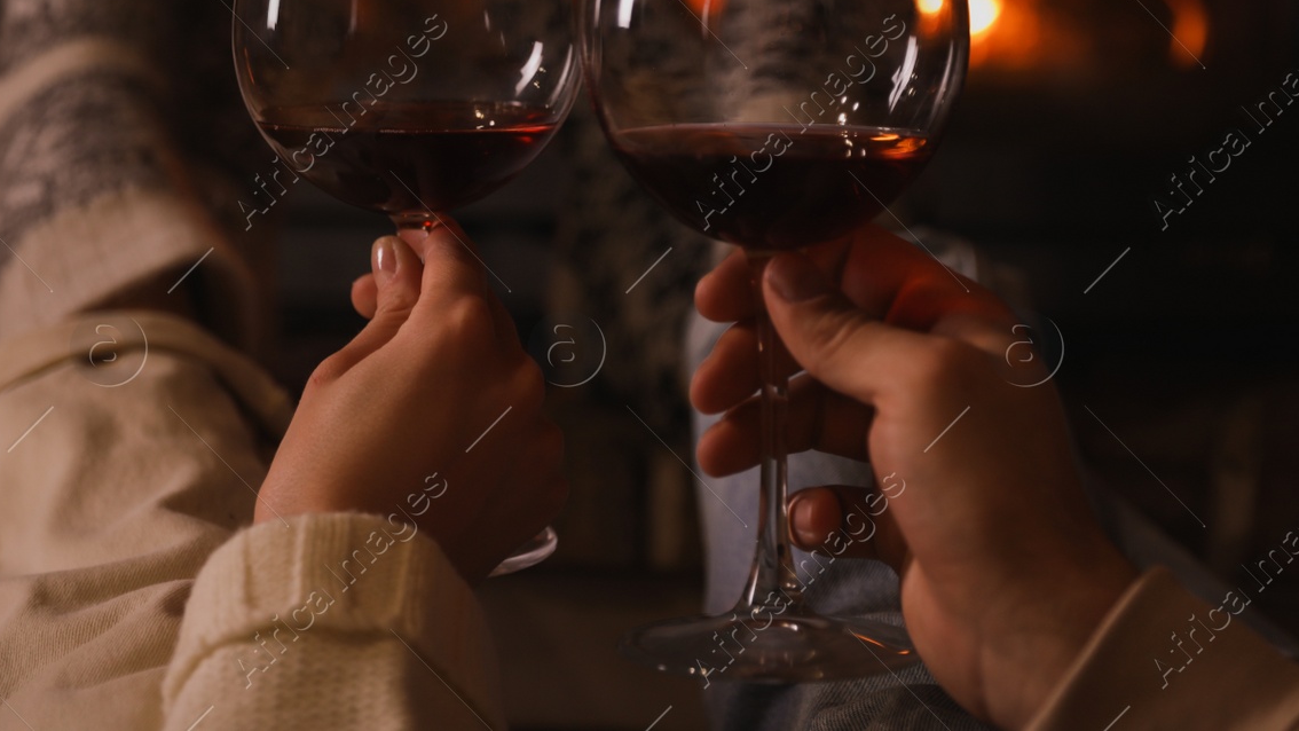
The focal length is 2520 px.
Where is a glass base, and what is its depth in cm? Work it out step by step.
Pixel: (771, 645)
Edge pixels: (624, 645), (914, 649)
Apparent span = √((914 − 624)² + (649 − 645)²) = 290 px
Real span ≈ 7.8 cm
Distance = focal length × real span / apparent span = 2520 × 7.8 / 290 = 67.8 cm
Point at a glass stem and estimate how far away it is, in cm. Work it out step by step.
Pixel: (773, 471)
Edge pixels: (765, 251), (773, 611)
Apparent span = √((773 − 765)² + (611 − 251)²) = 360 px
Real span ≈ 9.8 cm
Distance = focal length × real span / apparent span = 2520 × 9.8 / 360 = 68.6 cm
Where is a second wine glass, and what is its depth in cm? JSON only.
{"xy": [774, 135], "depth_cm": 66.8}
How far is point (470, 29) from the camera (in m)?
0.73
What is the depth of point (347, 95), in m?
0.73
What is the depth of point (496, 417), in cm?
68.1
